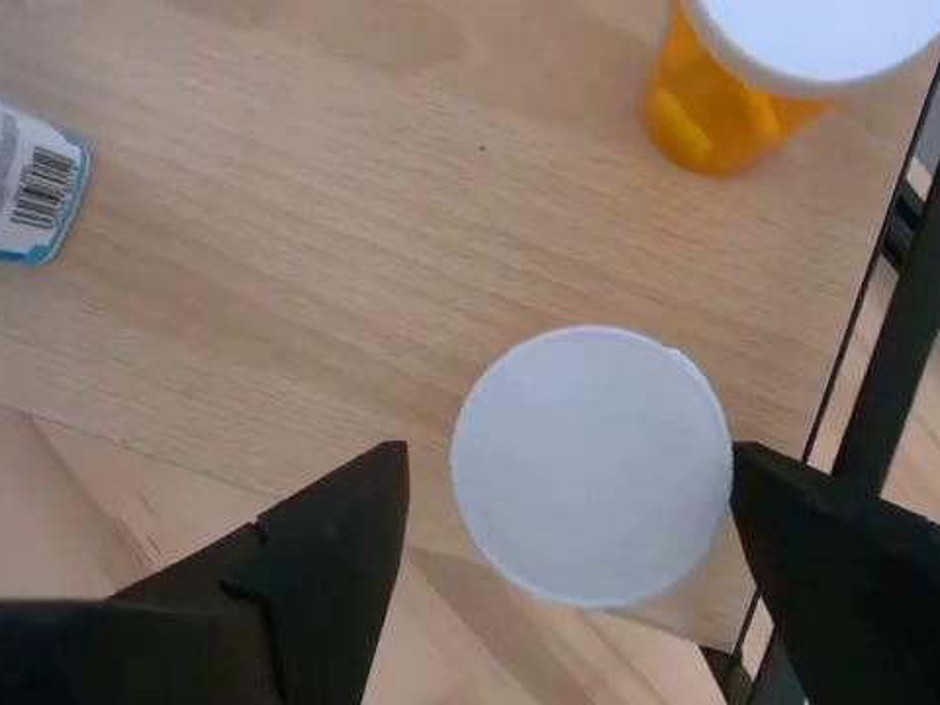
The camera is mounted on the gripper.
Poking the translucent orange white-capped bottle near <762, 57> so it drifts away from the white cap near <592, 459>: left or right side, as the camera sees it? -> left
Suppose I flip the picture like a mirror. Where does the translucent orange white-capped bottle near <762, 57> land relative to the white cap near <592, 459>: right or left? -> left
